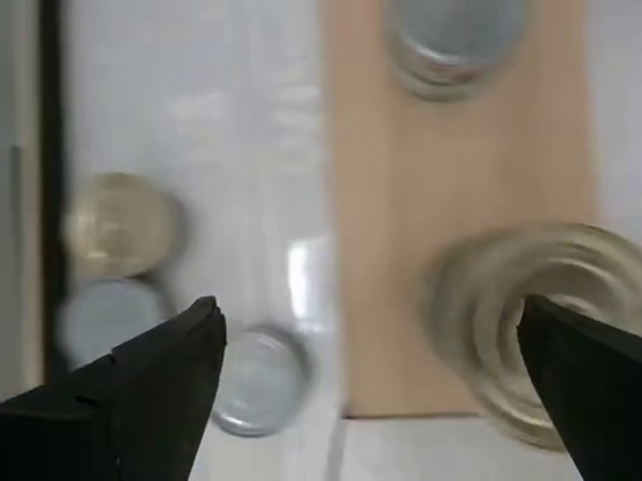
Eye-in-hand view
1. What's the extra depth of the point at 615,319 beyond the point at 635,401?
approx. 8.6cm
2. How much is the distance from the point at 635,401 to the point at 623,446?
approx. 0.9cm
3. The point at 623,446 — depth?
approx. 7.0cm
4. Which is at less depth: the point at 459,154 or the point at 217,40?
the point at 459,154
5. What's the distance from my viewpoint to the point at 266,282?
approx. 38.3cm
